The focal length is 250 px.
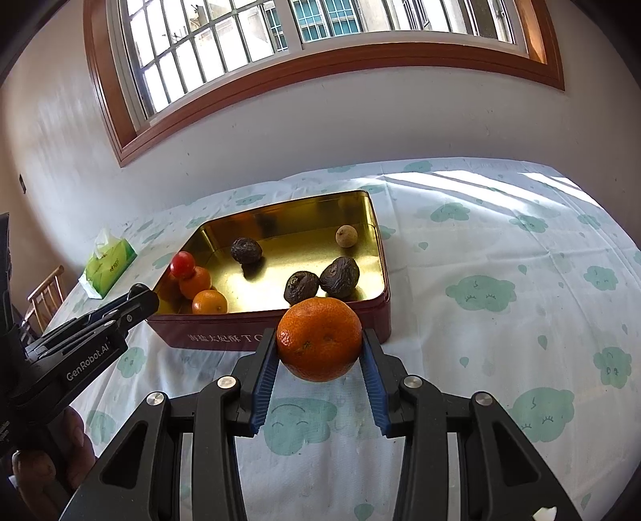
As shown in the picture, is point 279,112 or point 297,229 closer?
point 297,229

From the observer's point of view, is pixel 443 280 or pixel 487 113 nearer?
pixel 443 280

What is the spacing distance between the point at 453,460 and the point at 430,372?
67 millimetres

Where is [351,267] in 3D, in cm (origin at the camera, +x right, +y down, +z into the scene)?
(2.8, -0.5, 21.1)

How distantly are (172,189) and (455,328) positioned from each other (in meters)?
0.918

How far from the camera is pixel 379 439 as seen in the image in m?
0.126

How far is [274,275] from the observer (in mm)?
275

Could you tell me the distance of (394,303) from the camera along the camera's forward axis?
0.205m

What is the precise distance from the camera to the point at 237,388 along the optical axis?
7.5cm

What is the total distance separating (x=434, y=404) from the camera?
0.205ft

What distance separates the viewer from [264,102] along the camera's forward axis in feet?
1.701

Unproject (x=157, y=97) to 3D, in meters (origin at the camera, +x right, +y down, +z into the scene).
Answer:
(-0.694, -0.752, 0.680)

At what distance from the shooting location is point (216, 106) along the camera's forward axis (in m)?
0.526

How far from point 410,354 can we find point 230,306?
0.185m

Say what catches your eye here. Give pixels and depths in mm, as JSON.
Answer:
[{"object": "mandarin", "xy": [319, 339], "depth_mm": 102}]

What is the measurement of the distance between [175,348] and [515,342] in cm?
31.6

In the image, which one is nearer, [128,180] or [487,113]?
[487,113]

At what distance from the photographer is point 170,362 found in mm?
207
